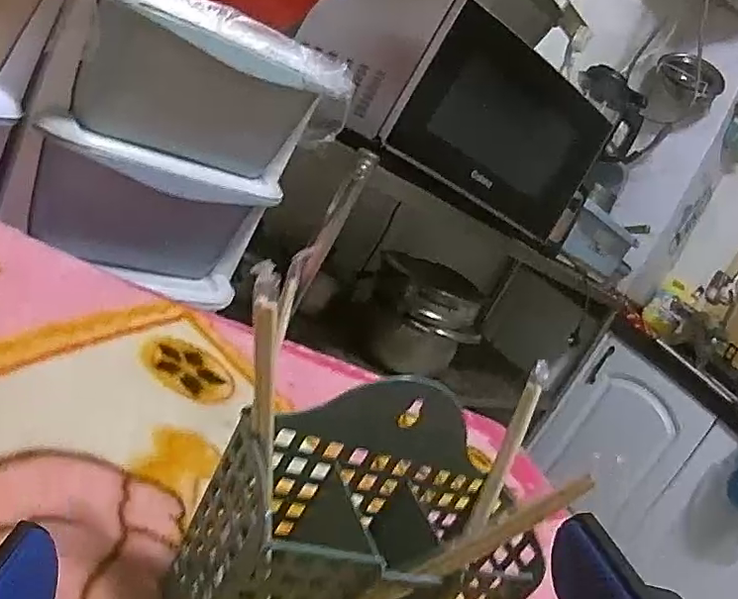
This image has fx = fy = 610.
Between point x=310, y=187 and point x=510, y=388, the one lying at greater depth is point x=510, y=388.
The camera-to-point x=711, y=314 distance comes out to 1.85 meters.
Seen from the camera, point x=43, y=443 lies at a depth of 0.34 meters.
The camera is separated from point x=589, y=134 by 0.99 meters.
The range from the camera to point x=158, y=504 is 0.35 meters.
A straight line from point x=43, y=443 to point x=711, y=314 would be 2.04 meters long.
